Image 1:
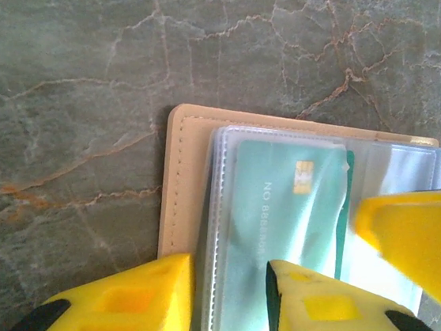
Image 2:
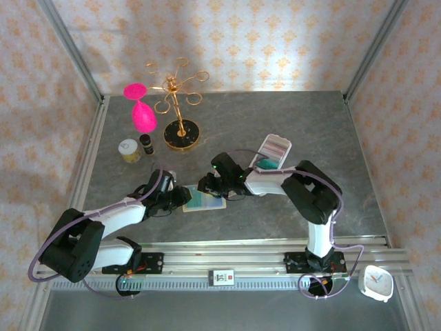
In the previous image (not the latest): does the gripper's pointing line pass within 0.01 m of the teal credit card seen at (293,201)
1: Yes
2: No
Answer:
2
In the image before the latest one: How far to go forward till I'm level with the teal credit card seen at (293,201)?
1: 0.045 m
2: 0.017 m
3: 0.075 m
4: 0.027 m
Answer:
2
